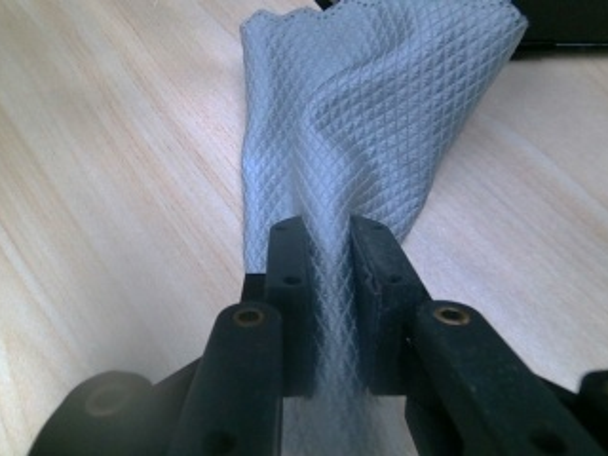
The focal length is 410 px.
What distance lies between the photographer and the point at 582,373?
10.8 cm

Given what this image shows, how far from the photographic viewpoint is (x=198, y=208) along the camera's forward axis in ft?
0.430

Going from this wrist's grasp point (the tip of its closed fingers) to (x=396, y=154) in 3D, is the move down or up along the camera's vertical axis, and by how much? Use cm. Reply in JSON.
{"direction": "up", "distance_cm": 2.4}

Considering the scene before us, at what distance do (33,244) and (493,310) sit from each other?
14.4 centimetres

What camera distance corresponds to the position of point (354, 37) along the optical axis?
0.324 feet

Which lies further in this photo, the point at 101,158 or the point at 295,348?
the point at 101,158

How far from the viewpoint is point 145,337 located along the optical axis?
0.121 m

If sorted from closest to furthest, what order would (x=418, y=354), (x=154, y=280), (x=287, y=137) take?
(x=418, y=354)
(x=287, y=137)
(x=154, y=280)

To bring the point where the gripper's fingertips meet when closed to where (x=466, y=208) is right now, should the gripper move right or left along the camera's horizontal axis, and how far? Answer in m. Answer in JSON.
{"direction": "right", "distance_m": 0.043}

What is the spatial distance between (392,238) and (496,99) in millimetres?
75

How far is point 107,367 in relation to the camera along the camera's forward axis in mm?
120

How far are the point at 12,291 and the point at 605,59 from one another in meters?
0.203

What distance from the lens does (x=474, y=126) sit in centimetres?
13.0

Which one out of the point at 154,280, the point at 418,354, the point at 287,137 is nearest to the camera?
the point at 418,354

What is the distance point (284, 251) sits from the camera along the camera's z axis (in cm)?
8.5

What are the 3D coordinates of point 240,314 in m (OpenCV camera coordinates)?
(-0.011, 0.015, 0.069)

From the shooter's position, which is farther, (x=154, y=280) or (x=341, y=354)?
(x=154, y=280)

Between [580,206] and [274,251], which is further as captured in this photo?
[580,206]

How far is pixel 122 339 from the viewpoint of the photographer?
12.2 cm

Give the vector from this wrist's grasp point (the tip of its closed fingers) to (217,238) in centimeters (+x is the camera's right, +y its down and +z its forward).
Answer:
(-3.2, -0.3, 1.5)

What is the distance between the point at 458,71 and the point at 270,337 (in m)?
0.073

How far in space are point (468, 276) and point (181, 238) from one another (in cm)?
8.6

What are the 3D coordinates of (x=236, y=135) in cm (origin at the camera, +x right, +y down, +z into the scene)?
(-2.3, -3.1, 13.7)

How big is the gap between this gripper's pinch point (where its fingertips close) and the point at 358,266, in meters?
0.029

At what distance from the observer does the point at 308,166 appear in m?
0.095

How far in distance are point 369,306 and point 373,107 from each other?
0.151 ft

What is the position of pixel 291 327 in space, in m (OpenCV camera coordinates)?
(-0.002, 0.018, 0.075)
